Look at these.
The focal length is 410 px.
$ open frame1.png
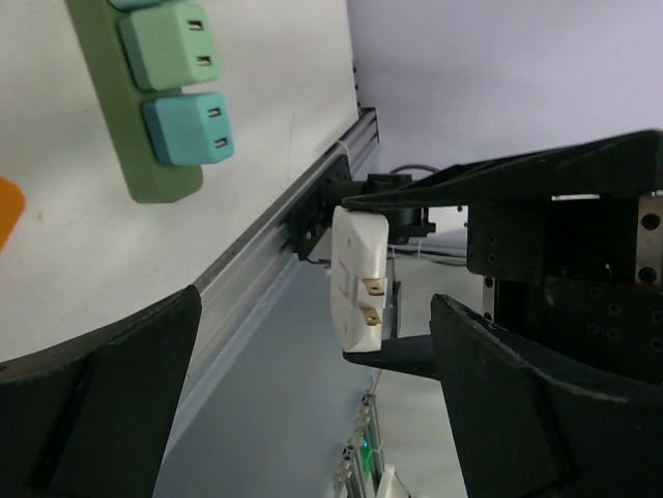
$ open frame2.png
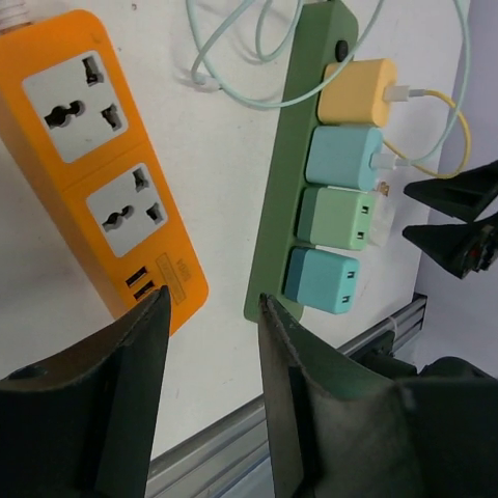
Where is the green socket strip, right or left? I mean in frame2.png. Right
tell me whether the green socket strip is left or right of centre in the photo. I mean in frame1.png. Left
